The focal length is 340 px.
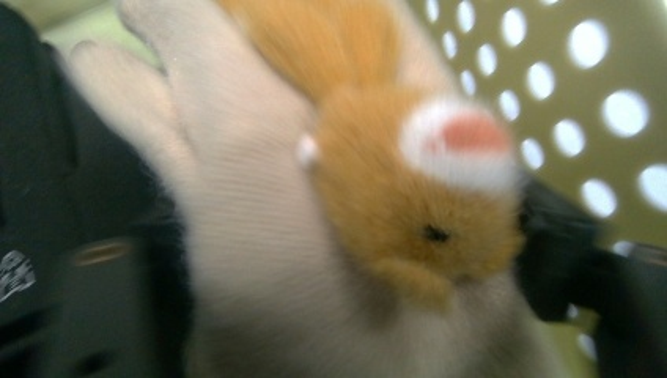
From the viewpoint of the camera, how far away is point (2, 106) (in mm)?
113

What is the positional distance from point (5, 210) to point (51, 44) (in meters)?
0.07

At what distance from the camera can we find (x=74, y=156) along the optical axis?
4.45 inches

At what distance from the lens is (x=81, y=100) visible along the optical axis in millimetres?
118

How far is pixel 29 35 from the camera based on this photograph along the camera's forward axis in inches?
4.91

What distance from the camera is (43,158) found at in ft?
0.36

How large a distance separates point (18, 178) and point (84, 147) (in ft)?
0.07

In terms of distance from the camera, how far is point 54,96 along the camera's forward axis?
0.12 meters

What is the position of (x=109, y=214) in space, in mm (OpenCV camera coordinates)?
(-65, 7, 98)

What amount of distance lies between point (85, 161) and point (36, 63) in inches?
1.68

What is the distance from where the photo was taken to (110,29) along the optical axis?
13.8cm

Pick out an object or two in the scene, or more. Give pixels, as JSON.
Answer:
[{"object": "basket wall", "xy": [598, 81]}, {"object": "soft plush toy", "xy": [409, 207]}]

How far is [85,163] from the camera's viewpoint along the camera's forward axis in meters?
0.11

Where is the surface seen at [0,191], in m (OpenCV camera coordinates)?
(-0.105, 0.001, 0.107)

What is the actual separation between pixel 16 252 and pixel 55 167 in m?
0.03
